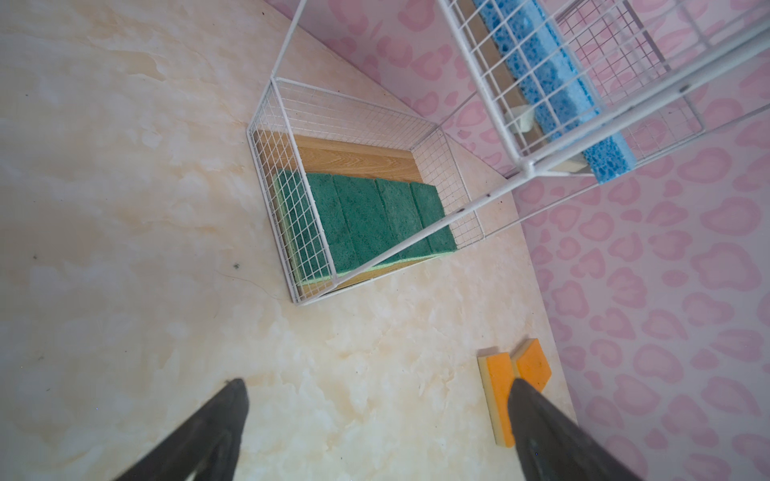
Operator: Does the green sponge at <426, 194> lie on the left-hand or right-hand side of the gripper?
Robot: right
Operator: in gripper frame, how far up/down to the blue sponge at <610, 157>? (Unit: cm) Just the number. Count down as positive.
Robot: -5.7
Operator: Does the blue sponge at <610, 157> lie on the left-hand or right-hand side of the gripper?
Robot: right
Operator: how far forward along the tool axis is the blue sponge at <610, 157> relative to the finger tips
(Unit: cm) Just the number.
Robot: 10.3
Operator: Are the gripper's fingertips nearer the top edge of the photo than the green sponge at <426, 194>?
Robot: no
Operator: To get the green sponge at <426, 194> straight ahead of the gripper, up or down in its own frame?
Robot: down
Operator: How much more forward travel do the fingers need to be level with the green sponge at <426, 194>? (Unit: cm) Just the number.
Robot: 36.9
